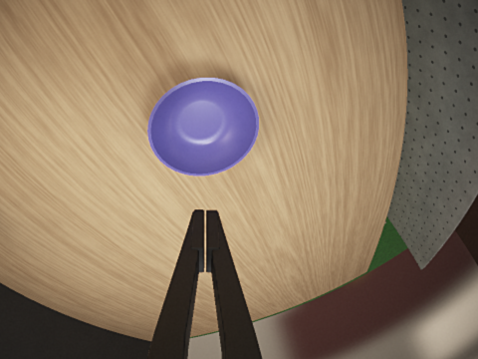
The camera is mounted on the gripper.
Determine the axial distance between the fingertips and the bowl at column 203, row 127. I need it in meters.
Estimated 0.128 m.
need to line up on the bowl, how much each way
I need it in meters.
Just 0.002 m left and 0.025 m up.
Are you pointing at the surface at column 255, row 137 closely enough that the miss is under 0.02 m?
nope
lateral offset of the surface at column 147, row 246 from the gripper fingers, in meters?
Roughly 0.096 m left.
How far do I shift left or right to line up with the surface at column 198, row 28, in meters?
0.006 m left, approximately.
Hand frame: the surface at column 198, row 28's up/down offset from the tool axis, in meters?
Move 0.123 m up.
What's the tool-frame vertical offset between the gripper's line and the surface at column 147, row 246, in meters?
Go 0.182 m down.
